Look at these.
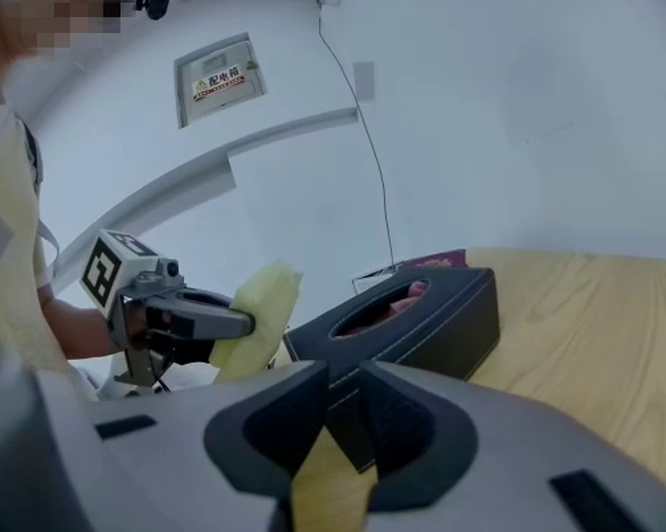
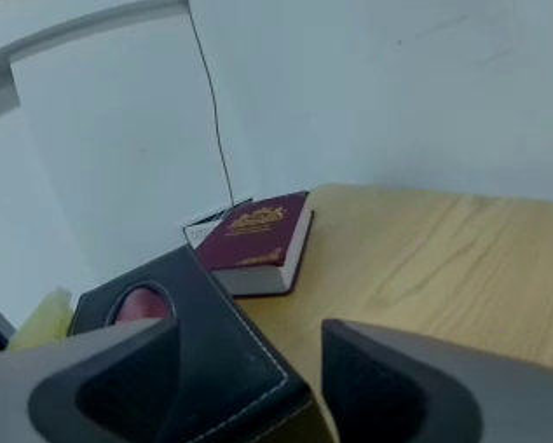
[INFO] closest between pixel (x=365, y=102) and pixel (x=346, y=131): pixel (x=365, y=102)
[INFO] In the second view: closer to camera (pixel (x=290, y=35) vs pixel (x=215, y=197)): pixel (x=290, y=35)
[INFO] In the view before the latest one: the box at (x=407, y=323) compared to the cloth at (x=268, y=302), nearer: the box
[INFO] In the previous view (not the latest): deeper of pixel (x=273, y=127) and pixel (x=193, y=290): pixel (x=273, y=127)
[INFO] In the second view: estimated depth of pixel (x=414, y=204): 39 cm
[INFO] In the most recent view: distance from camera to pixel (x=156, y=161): 83 cm
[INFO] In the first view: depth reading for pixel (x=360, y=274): 99 cm
